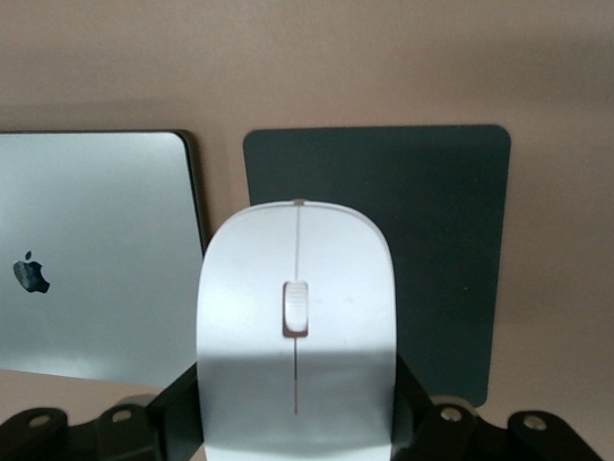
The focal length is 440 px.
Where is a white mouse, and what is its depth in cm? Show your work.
Pixel: (296, 306)
Edges: (197, 341), (395, 341)
Apparent size = 395 - 197 = 198 px
True size ≈ 5.4 cm
Depth = focal length × true size / apparent size = 440 × 5.4 / 198 = 12.0 cm
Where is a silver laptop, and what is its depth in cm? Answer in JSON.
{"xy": [83, 245], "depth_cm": 32.1}
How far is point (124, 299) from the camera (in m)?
0.333
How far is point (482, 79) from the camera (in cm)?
24.3
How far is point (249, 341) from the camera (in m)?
0.119
